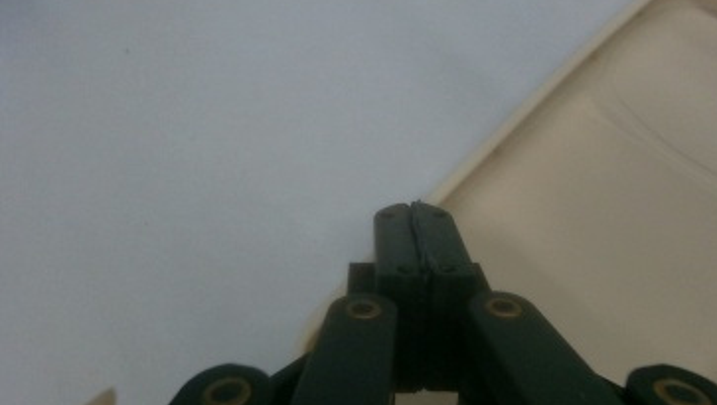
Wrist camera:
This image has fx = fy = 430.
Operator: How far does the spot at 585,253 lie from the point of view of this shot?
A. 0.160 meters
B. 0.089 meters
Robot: B. 0.089 meters
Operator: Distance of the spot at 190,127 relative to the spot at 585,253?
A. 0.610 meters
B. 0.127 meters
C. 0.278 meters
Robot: B. 0.127 meters
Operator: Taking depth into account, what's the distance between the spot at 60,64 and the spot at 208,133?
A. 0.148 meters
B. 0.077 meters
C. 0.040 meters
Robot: B. 0.077 meters
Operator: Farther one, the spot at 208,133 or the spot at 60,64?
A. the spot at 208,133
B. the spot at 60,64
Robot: B. the spot at 60,64
